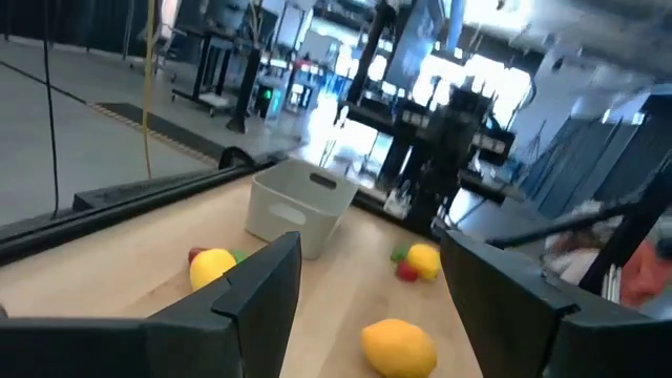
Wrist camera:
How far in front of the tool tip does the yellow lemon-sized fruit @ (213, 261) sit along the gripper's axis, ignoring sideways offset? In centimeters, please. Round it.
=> 20 cm
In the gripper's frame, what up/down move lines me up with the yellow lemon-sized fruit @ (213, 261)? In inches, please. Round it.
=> down: 5 in
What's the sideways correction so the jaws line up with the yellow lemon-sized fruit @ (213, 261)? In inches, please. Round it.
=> left: 5 in
